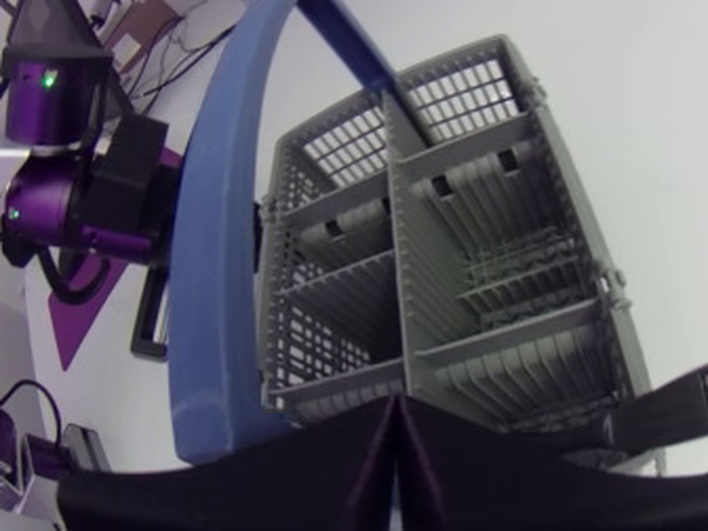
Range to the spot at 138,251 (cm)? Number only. 25.3
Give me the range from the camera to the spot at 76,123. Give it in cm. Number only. 21.9
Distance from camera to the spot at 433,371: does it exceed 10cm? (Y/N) Y
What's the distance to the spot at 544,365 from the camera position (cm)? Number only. 17.0
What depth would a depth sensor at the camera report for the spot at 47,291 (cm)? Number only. 78.8
